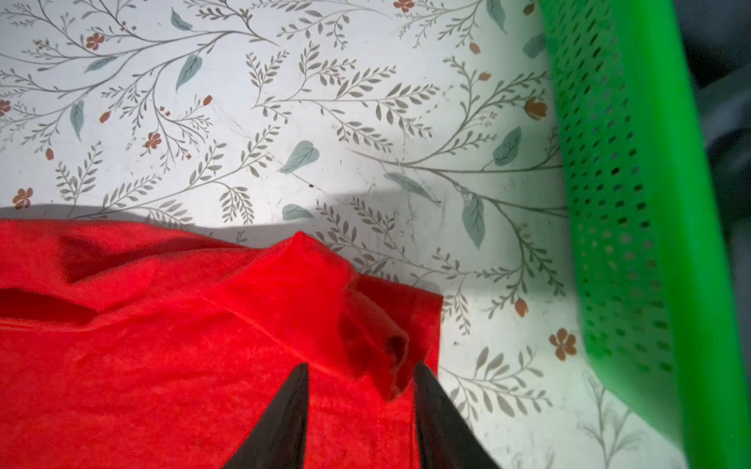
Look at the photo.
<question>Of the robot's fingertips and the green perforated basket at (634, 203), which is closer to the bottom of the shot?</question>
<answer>The robot's fingertips.</answer>
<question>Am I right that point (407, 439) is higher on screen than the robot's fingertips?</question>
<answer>No.</answer>
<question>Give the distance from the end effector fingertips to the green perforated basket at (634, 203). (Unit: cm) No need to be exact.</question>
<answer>13 cm.</answer>
